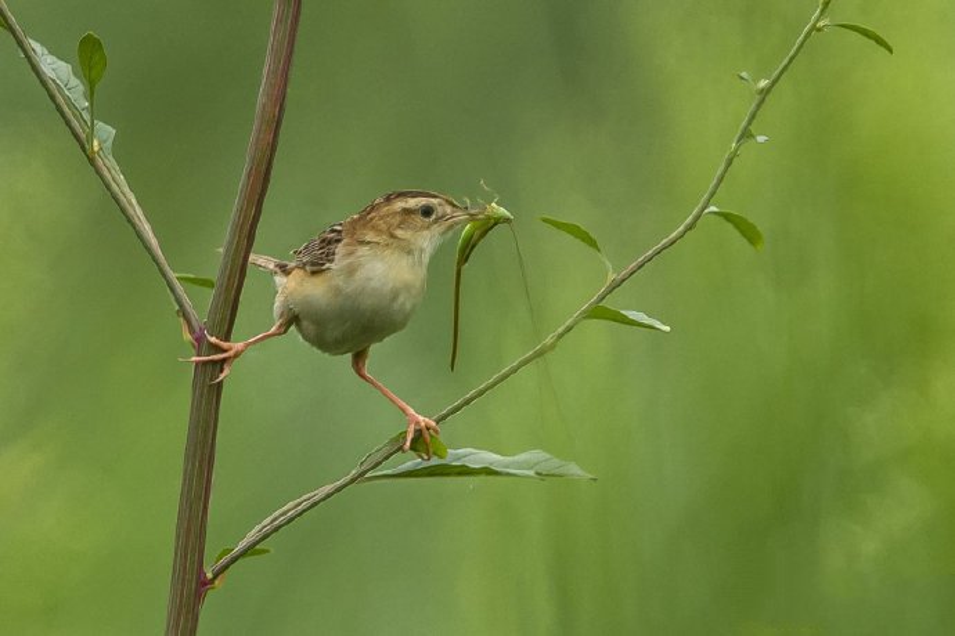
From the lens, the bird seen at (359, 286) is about 67 cm away.
